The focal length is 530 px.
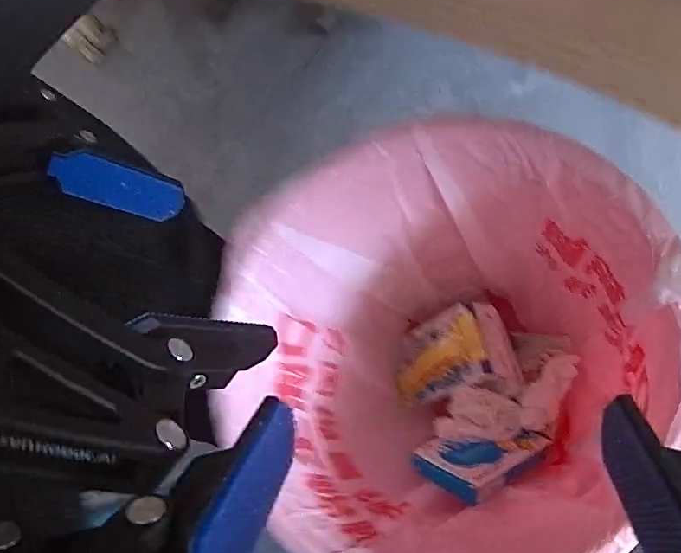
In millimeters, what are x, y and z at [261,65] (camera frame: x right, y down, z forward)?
(-123, -302, 726)

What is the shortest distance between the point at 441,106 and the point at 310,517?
48.5cm

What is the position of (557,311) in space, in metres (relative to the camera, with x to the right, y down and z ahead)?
(0.177, 0.029, 0.410)

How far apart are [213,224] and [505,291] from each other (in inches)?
15.36

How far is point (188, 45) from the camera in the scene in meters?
0.808

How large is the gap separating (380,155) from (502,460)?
9.77 inches

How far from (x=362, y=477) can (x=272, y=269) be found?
15.5cm

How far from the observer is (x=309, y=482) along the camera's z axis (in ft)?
0.976

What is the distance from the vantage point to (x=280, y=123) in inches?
26.76

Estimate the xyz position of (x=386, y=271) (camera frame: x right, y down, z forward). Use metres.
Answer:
(0.035, -0.004, 0.402)

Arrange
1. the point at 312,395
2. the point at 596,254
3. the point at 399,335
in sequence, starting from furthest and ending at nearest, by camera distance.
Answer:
the point at 399,335, the point at 312,395, the point at 596,254

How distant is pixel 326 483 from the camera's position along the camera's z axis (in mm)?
313

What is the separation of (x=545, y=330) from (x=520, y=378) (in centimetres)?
5.1

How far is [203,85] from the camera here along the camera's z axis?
0.761 m

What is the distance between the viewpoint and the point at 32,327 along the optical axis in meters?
0.103

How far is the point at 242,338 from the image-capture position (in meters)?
0.154

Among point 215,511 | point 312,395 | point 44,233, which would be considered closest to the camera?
point 215,511

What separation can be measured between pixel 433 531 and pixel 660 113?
0.270 metres

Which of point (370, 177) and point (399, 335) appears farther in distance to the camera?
point (399, 335)

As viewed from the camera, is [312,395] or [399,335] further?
[399,335]

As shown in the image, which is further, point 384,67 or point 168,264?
point 384,67

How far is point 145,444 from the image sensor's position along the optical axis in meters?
0.099

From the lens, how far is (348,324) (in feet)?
1.284
